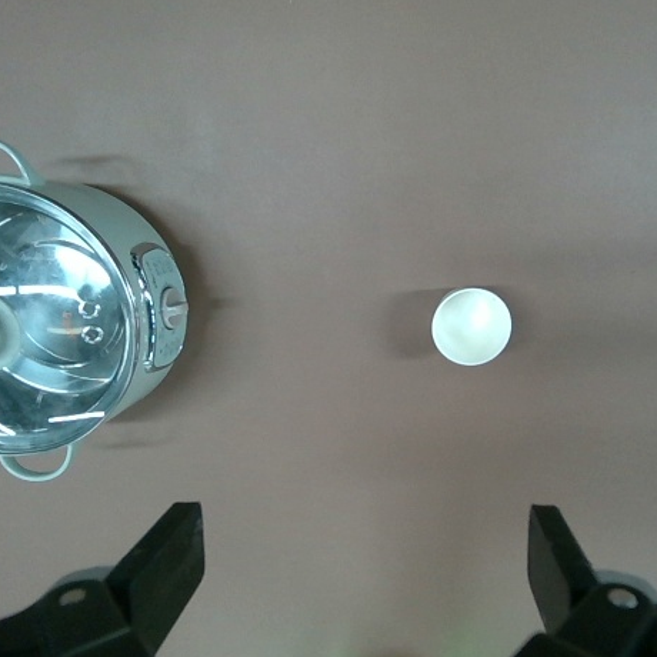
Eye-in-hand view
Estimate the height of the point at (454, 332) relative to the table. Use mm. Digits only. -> 67
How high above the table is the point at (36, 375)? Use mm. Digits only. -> 68
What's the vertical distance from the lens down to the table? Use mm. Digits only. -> 610
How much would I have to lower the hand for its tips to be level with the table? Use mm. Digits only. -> 461
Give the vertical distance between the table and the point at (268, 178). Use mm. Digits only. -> 0
